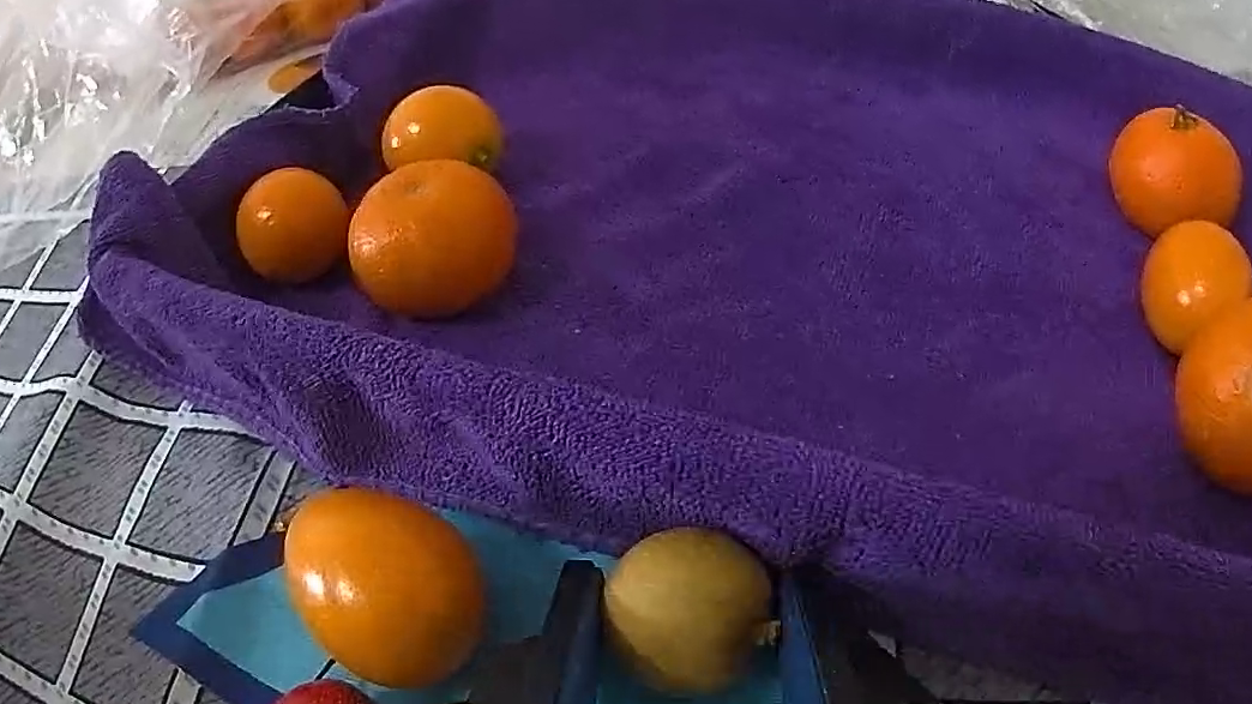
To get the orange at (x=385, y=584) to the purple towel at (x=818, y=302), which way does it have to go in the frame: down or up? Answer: up
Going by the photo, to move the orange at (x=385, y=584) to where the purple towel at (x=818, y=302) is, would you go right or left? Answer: right
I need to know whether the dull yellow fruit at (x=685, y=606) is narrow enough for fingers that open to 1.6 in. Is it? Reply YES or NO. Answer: YES
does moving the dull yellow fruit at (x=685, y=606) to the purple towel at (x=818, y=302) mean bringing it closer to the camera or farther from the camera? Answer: farther
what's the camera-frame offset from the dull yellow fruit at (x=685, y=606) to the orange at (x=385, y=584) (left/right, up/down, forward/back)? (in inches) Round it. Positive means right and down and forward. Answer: [-2, 0, 0]
